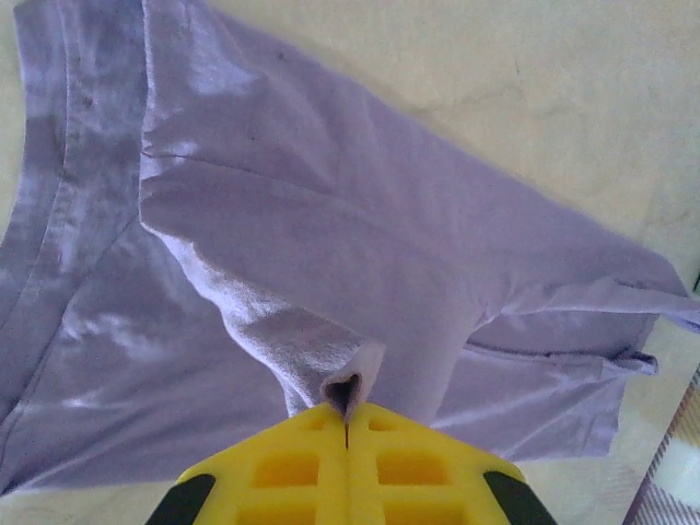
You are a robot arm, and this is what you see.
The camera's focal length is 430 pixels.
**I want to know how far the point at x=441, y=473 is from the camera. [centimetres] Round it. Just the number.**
7

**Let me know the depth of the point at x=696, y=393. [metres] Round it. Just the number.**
0.70

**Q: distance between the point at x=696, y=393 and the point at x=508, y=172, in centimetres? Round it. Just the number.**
64

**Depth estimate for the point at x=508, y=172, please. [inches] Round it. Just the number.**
13

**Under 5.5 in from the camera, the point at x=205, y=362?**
No

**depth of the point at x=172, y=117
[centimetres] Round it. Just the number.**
21

